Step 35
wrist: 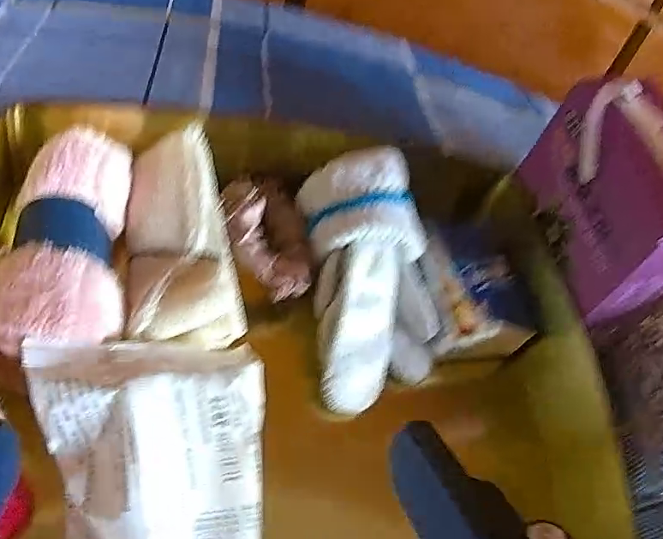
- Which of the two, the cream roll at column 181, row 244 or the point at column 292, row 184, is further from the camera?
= point at column 292, row 184
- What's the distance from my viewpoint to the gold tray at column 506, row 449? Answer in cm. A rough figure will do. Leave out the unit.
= 25
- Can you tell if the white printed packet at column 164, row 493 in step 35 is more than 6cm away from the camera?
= Yes
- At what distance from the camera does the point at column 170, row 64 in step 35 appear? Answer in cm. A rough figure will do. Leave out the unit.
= 34
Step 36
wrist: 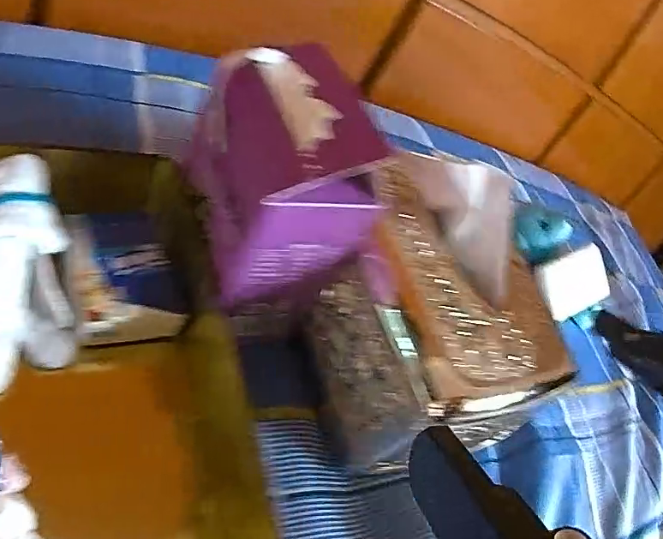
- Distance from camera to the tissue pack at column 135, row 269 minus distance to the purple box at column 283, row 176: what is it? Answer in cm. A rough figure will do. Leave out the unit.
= 5
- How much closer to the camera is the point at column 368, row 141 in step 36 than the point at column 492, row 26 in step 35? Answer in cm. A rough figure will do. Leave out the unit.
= 28
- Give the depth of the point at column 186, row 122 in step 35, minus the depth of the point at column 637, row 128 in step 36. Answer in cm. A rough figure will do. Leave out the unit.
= -63
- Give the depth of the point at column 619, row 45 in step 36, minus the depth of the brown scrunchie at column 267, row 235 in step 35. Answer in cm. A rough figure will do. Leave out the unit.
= 44
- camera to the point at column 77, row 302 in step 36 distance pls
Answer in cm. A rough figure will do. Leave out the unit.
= 24
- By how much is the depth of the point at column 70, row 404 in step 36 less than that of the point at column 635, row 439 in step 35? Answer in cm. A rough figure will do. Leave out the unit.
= 4
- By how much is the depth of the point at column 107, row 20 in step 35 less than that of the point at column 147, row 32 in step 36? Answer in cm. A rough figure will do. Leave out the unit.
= 13
